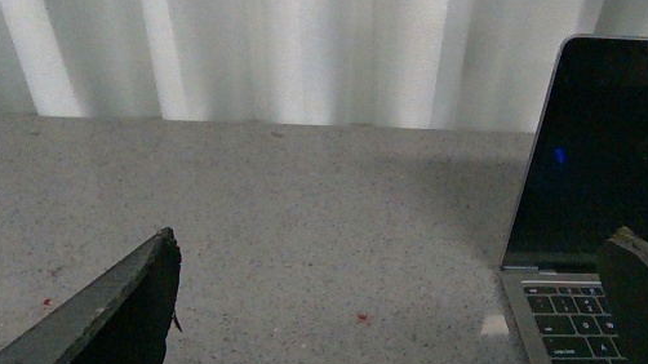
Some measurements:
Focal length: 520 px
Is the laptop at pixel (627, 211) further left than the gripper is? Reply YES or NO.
NO.
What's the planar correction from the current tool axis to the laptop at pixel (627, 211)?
Right: 21.4cm; down: 17.9cm.
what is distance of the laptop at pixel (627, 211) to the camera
39.9cm.
